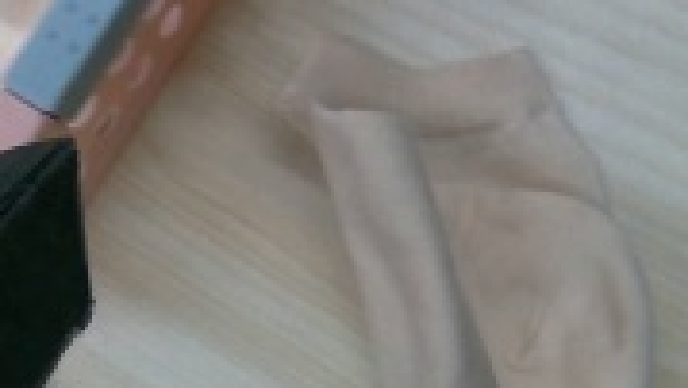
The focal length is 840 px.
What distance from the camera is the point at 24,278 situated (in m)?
0.082

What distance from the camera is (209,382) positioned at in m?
0.222

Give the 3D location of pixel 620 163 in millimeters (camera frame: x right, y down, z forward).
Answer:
(73, -8, 218)

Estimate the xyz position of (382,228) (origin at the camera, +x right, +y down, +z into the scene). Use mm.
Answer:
(10, 8, 208)

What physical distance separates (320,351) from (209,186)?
0.053m

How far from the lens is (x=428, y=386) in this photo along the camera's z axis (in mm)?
214

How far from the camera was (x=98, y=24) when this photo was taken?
5.76 inches

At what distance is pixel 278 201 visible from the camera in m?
0.225

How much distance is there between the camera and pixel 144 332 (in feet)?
0.737

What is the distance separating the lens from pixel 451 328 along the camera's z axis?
210 millimetres

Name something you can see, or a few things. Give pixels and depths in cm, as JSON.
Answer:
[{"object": "beige sock", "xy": [497, 305], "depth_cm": 21.7}]

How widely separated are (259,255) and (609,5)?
0.116 metres

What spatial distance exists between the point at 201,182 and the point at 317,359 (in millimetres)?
56

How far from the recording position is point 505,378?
0.216 meters

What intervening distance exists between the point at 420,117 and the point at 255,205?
1.97 inches

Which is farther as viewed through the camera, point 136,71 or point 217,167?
point 217,167
